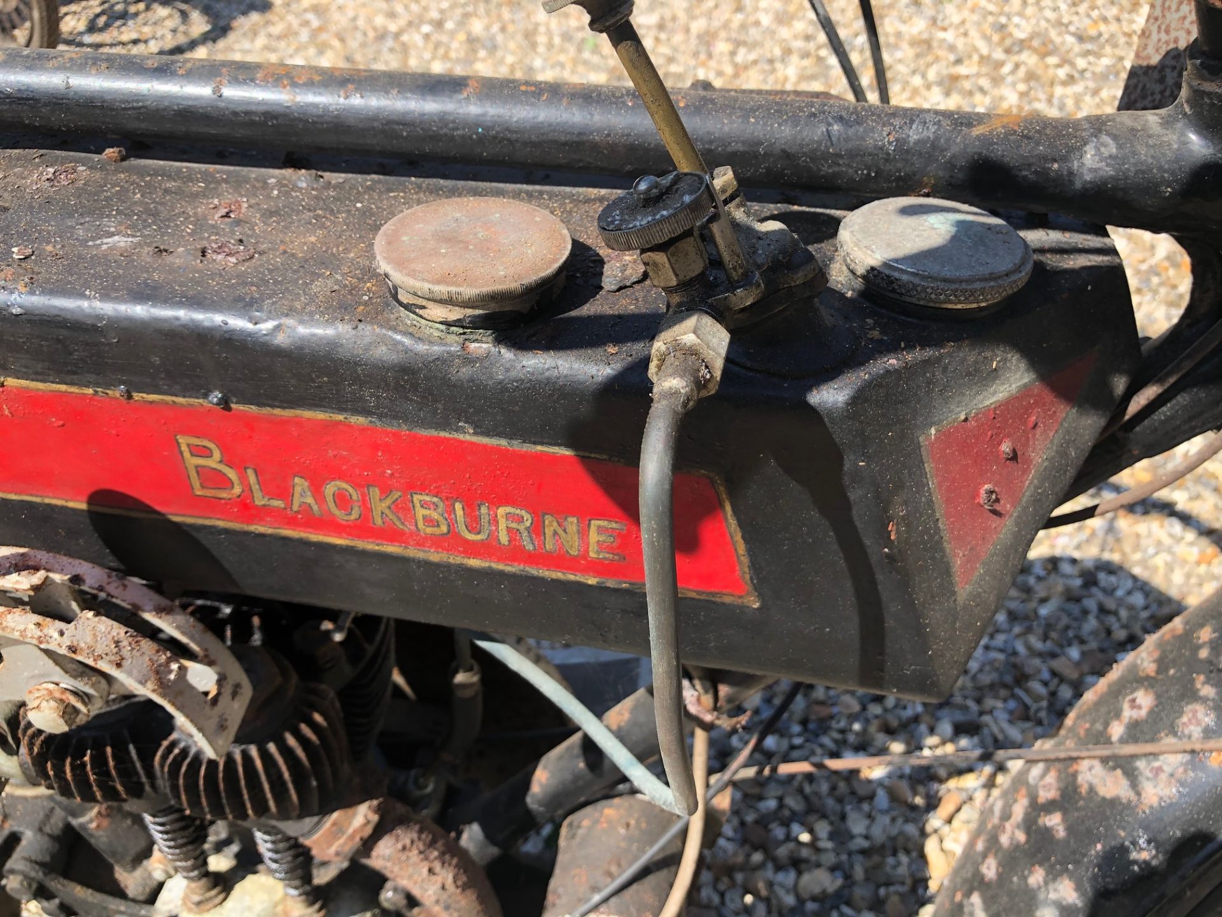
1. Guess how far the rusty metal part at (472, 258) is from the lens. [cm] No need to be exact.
53
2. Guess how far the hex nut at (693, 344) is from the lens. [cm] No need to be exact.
47
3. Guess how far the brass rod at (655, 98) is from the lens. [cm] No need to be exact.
47
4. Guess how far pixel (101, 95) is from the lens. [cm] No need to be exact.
63
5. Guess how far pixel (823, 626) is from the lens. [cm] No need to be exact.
55
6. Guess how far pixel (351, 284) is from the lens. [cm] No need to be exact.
56
